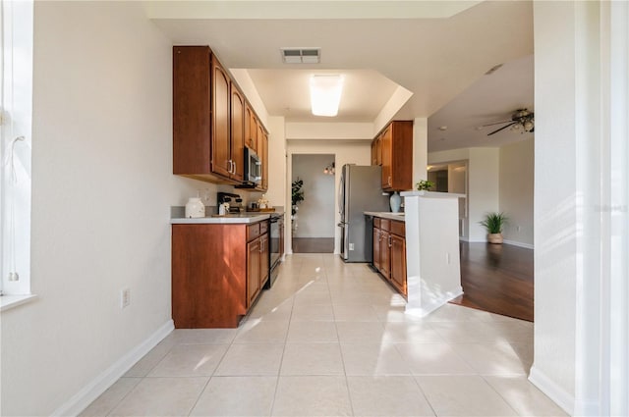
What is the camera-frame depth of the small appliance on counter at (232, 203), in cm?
395.5
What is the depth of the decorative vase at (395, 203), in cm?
470.3
